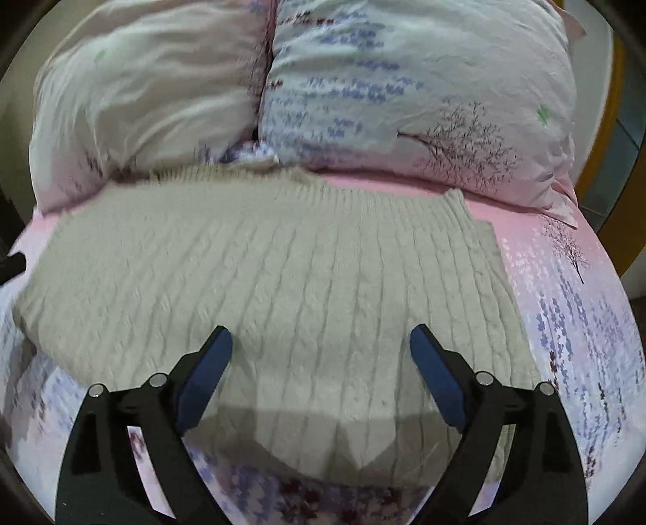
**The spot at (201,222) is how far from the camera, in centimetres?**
17.6 centimetres.

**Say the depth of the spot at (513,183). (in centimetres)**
19.9 centimetres.

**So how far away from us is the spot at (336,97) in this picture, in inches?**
7.4 inches.

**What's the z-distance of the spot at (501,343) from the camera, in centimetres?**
10.5 centimetres.

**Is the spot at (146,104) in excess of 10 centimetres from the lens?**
Yes.

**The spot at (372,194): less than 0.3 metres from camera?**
Yes.

